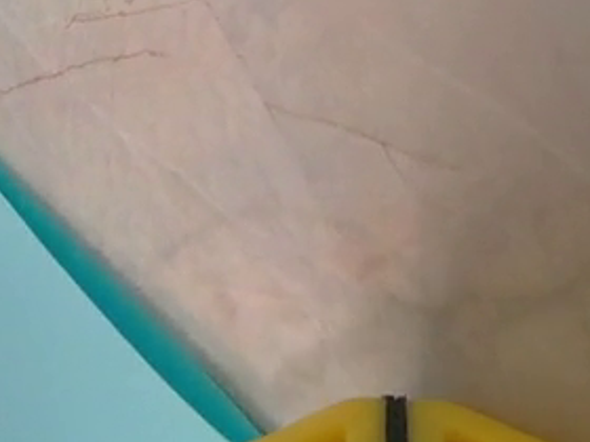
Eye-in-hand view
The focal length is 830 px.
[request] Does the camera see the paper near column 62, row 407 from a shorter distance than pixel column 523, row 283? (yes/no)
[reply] No
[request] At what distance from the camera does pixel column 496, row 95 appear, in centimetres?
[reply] About 7.6 cm from the camera.
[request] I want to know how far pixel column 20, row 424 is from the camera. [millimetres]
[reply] Around 186 mm.
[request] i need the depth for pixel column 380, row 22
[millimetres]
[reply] I'd say 83 mm.
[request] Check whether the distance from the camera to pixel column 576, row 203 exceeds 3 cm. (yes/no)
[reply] Yes
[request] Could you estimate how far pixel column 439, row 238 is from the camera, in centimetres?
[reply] It's roughly 8.7 cm from the lens.
